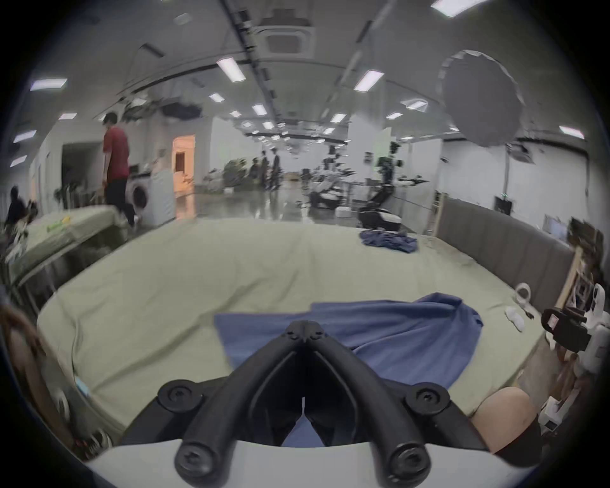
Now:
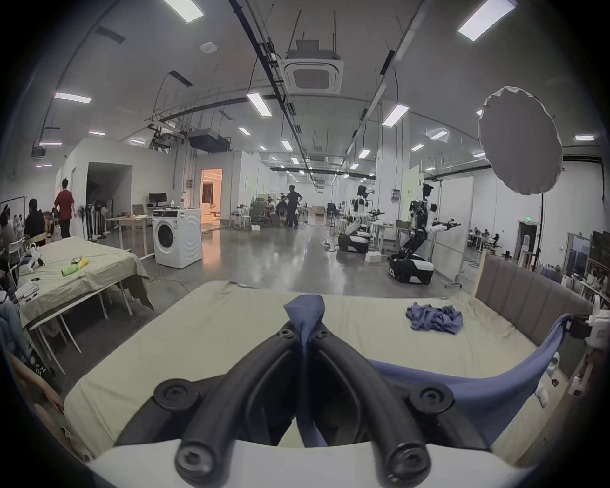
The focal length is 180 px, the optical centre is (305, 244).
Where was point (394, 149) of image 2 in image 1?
[367, 114]
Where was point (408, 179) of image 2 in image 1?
[379, 141]
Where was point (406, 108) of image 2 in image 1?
[381, 74]
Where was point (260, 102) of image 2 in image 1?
[231, 67]
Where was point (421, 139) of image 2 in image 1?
[397, 108]
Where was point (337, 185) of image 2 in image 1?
[312, 150]
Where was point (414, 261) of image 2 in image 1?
[380, 213]
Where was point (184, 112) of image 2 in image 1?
[155, 83]
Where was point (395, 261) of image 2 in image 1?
[363, 213]
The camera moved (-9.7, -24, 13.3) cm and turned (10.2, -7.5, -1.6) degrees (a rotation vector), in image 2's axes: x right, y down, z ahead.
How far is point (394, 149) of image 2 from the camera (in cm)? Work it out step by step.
In image 1: (367, 114)
Lens distortion: too large to triangulate
Depth by eye ≈ 534.6 cm
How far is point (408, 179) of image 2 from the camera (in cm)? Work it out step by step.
In image 1: (379, 141)
Lens distortion: too large to triangulate
Depth by eye ≈ 381.4 cm
